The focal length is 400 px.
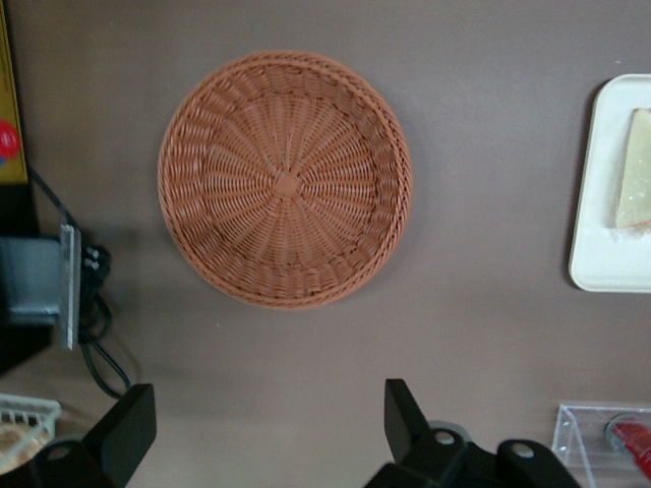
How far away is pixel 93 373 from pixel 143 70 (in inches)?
16.52

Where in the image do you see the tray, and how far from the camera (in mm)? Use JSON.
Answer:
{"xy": [600, 203], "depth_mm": 494}

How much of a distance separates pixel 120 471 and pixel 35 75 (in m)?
0.55

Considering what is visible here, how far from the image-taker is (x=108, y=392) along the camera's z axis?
1.869ft

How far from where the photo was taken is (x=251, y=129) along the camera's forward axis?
0.48m

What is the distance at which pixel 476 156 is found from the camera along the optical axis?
489mm

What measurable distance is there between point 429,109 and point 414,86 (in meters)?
0.03

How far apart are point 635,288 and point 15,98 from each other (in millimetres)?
819

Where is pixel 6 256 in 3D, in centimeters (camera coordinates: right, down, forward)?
(-38.2, 0.9, 46.6)

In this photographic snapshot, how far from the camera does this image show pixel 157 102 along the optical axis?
0.49 m

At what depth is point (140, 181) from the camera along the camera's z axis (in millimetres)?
508

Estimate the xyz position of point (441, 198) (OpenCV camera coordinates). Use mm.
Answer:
(145, -64, 502)

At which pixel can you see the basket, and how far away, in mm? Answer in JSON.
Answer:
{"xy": [285, 178], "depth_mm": 490}

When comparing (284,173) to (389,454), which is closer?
(284,173)

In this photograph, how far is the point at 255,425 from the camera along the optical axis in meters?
0.58

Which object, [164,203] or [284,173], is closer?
[164,203]

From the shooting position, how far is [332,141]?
0.48m

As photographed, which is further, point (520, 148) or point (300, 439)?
point (300, 439)

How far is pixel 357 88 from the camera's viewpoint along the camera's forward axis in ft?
1.38
